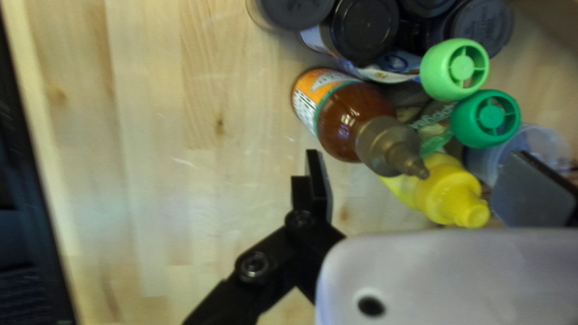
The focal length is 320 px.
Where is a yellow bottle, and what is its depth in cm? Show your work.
Position in the image: (444, 195)
Endpoints: (421, 211), (464, 169)
Size in pixels = √((464 − 421)² + (211 − 169)²) = 60 px
Physical size ≈ 3.9 cm
Distance = focal length × physical size / size in pixels = 320 × 3.9 / 60 = 20.8 cm
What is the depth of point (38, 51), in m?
0.254
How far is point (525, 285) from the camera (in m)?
0.067
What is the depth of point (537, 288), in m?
0.066
